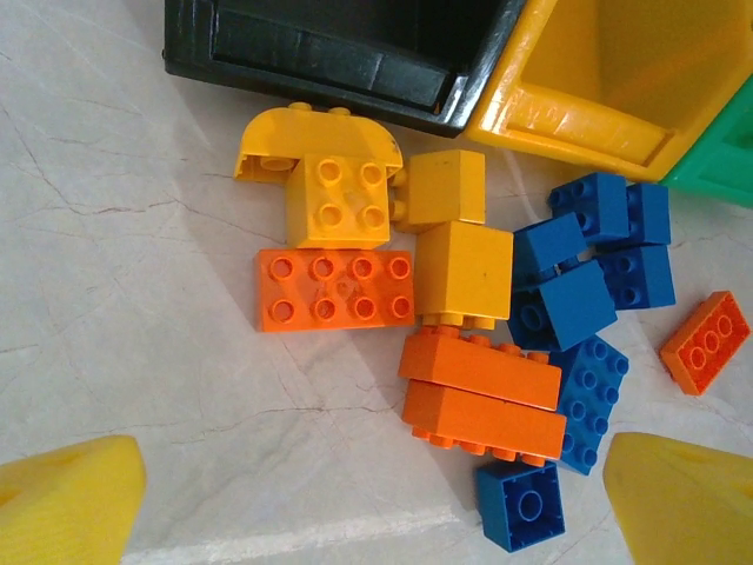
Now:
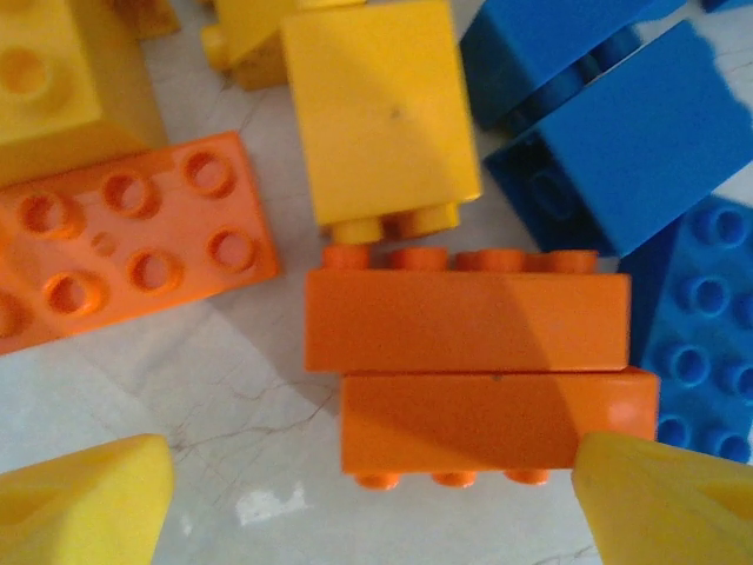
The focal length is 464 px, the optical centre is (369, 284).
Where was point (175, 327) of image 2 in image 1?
[335, 340]
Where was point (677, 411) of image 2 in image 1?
[569, 433]
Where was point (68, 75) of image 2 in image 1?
[381, 220]
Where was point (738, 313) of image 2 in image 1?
[598, 392]
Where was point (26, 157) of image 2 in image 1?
[342, 244]
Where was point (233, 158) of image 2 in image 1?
[407, 264]
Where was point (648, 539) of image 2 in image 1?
on the gripper
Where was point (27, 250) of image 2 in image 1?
[309, 283]
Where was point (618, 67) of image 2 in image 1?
[570, 271]
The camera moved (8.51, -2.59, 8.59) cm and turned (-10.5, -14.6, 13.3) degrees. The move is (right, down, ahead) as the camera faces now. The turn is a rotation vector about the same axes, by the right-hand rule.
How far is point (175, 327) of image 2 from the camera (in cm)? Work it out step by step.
In image 1: (335, 340)
Lens distortion: small
Corrected for the turn = (335, 340) rotated by (10.5, 14.6, -13.3) degrees = (457, 248)
Parallax in x = 457 - 175 = 282 px
Pixels from centre = 457 - 369 = 88 px
Depth = (focal length * move right - pixels from centre * move ahead) / parallax = (464 * 8.51 - 88 * 8.59) / 282 = (3948.64 - 755.92) / 282 = 3192.72 / 282 = 11.3 cm
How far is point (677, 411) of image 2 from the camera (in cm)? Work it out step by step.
In image 1: (569, 433)
Lens distortion: small
Corrected for the turn = (569, 433) rotated by (10.5, 14.6, -13.3) degrees = (744, 290)
Parallax in y = 290 - 411 = -121 px
Pixels from centre = 290 - 284 = 6 px
Depth = (focal length * move down - pixels from centre * move ahead) / parallax = (464 * (-2.59) - 6 * 8.59) / (-121) = (-1201.76 - 51.54) / (-121) = -1253.3 / (-121) = 10.4 cm
